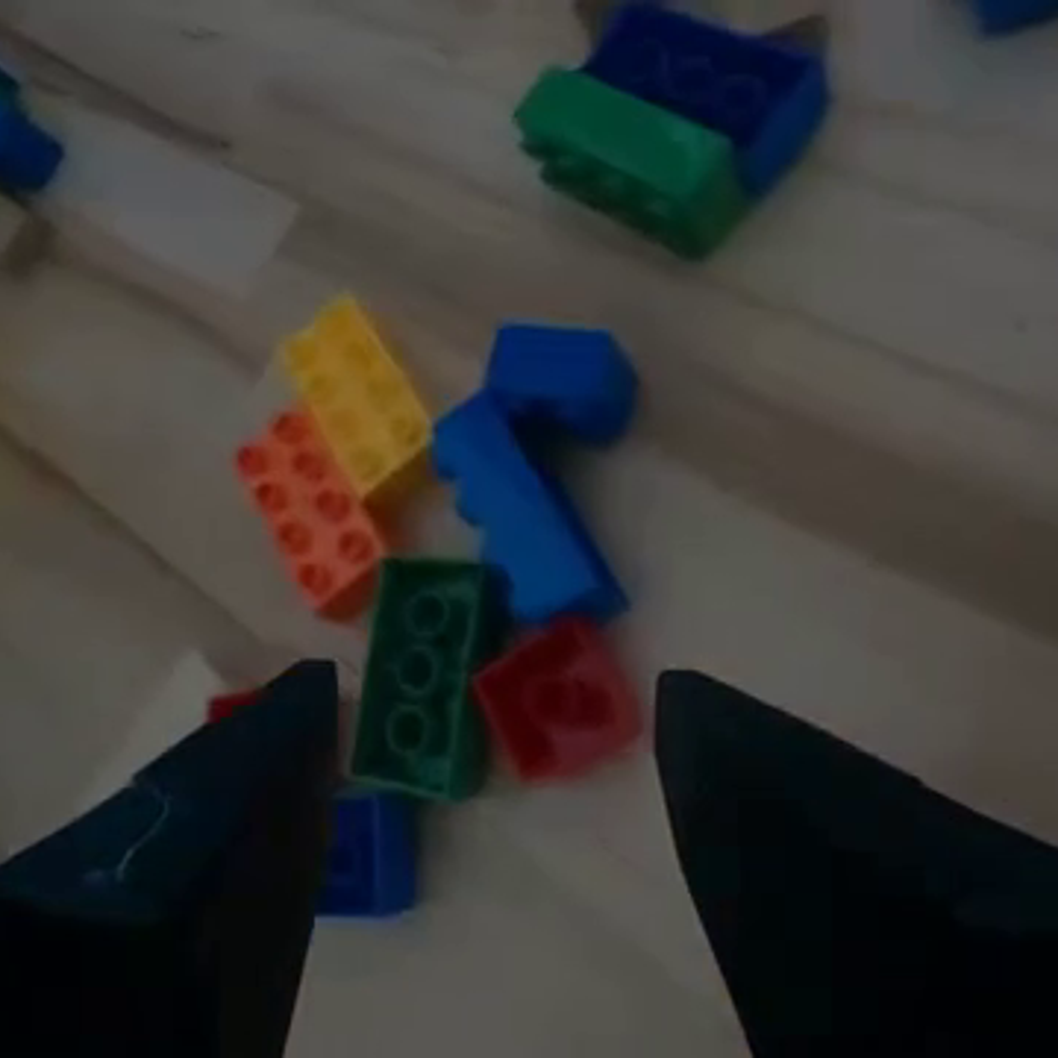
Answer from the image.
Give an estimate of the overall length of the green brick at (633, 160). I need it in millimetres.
Measured end to end, the green brick at (633, 160) is approximately 70 millimetres.
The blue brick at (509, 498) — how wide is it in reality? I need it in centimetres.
The breadth of the blue brick at (509, 498) is about 2.3 centimetres.
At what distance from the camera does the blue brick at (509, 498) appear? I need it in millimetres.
In this image, the depth of the blue brick at (509, 498) is roughly 247 millimetres.
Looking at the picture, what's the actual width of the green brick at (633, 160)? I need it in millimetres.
A gripper closing on the green brick at (633, 160) needs an opening of about 33 millimetres.
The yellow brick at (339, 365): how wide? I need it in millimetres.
The estimated width of the yellow brick at (339, 365) is 30 millimetres.
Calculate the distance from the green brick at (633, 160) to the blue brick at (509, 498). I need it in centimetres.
A straight line from the green brick at (633, 160) to the blue brick at (509, 498) would be 9.7 centimetres long.
